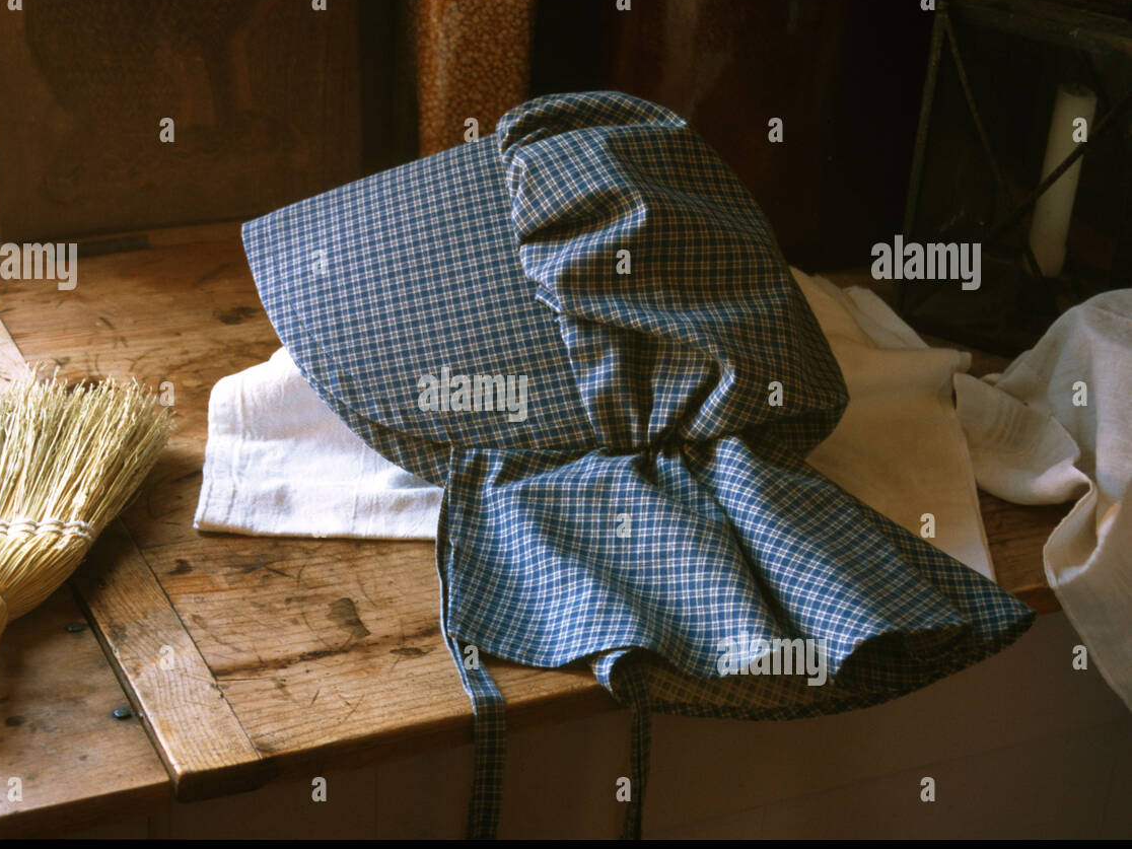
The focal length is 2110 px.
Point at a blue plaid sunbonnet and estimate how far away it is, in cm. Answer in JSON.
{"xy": [613, 423], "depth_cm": 143.8}
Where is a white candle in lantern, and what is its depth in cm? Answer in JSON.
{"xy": [1065, 186], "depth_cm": 172.9}
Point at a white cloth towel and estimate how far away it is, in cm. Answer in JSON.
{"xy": [384, 500], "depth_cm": 148.6}
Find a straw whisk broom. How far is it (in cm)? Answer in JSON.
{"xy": [1, 500], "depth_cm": 138.2}
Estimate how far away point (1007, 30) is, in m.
1.66
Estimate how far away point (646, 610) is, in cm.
134.8
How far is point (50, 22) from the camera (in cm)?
184.1
